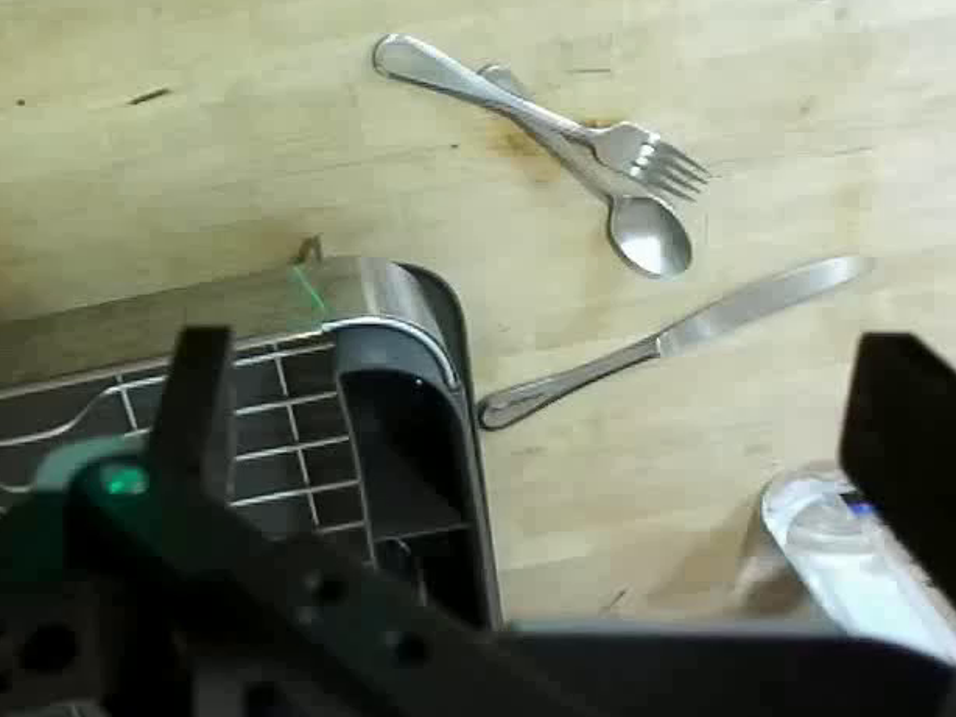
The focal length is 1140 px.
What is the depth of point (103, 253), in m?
0.635
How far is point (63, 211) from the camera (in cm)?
62.1
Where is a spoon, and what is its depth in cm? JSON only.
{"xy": [646, 231], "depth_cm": 65.0}
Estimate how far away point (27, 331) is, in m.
0.577
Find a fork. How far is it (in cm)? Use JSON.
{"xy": [626, 145], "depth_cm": 62.6}
